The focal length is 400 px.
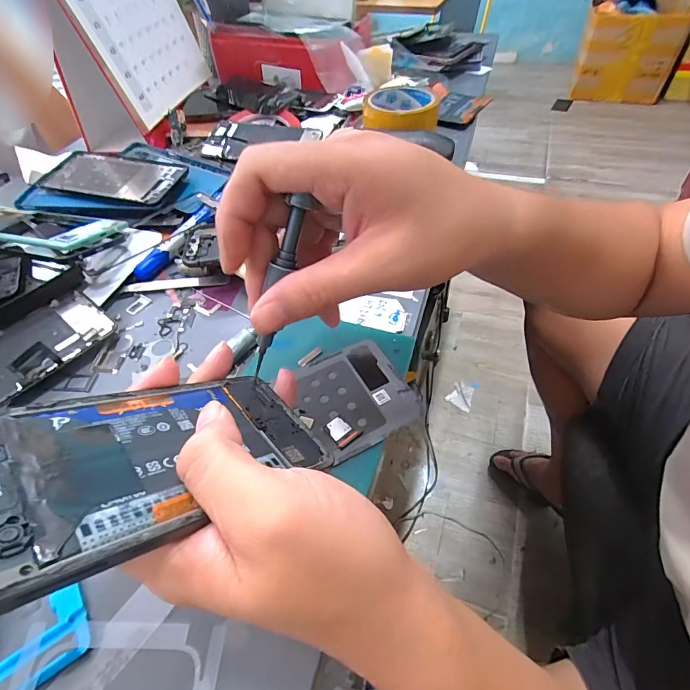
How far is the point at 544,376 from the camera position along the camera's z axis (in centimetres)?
63.8

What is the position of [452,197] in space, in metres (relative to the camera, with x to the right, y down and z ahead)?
(0.050, -0.069, 0.185)

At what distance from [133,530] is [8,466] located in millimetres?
47

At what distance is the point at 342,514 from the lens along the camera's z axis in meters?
0.139

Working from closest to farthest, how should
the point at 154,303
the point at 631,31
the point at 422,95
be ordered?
the point at 154,303, the point at 422,95, the point at 631,31

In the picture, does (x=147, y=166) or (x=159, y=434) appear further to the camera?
(x=147, y=166)

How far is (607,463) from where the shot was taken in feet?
1.786

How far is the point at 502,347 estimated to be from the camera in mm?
1145

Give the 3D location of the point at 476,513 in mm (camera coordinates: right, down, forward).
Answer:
(300, 384, 904)

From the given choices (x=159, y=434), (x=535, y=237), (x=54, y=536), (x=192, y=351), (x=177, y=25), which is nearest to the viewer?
(x=54, y=536)

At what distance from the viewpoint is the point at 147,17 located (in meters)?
0.519

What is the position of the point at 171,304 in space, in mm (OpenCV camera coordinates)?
(-153, -35, 348)

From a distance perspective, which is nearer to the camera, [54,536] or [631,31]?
[54,536]

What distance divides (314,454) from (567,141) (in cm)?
227.2

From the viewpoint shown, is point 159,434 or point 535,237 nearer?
point 159,434

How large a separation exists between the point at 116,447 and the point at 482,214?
191mm

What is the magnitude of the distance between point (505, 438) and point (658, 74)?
82.33 inches

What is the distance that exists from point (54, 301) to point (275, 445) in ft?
0.900

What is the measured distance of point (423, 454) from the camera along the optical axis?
986 millimetres

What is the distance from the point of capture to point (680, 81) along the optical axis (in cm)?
190.1

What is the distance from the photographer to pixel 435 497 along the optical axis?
0.935m

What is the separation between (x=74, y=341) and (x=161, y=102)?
39.0 centimetres

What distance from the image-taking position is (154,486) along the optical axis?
0.474 ft
